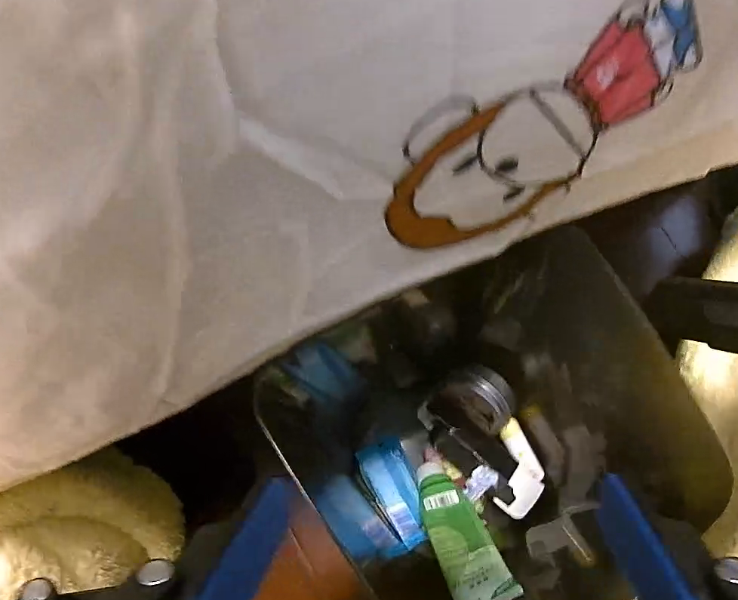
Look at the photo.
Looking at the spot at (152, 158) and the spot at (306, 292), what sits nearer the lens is the spot at (152, 158).
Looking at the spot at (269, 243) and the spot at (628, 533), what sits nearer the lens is the spot at (628, 533).
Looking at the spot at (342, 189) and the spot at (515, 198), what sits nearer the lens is the spot at (342, 189).
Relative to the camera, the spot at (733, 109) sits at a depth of 15 centimetres.
